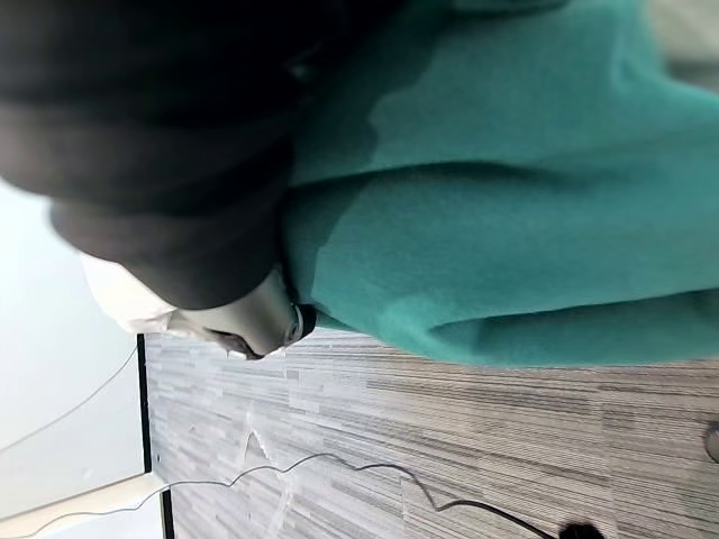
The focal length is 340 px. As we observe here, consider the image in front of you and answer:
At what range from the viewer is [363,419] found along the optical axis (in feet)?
2.720

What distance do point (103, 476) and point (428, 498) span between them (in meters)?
1.822

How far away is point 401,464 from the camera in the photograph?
2.479ft

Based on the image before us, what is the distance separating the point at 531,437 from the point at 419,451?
24.3cm

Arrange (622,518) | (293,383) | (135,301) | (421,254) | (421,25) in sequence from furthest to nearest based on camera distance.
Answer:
(293,383), (622,518), (135,301), (421,254), (421,25)

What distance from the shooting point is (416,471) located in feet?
2.396

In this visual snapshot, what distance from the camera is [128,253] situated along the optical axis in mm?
77

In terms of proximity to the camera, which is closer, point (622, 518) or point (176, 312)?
point (176, 312)

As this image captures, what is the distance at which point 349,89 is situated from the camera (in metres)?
0.074

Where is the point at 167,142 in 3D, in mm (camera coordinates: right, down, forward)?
(-32, -24, 59)

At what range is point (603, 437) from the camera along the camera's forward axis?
0.504 meters

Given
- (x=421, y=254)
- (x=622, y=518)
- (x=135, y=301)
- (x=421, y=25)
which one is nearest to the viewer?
(x=421, y=25)

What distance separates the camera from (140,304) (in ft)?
0.462

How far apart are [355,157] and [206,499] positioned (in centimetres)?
170.2

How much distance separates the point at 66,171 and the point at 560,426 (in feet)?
2.192

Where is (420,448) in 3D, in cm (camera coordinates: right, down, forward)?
(15.0, 35.4, 72.4)

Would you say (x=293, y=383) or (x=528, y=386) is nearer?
(x=528, y=386)

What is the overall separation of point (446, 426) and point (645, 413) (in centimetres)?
32.3

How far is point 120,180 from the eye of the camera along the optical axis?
6.2 cm

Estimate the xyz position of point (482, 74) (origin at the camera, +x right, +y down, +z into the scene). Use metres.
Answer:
(0.024, -0.038, 0.062)

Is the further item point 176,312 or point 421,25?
point 176,312

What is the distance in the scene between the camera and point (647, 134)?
0.257 feet
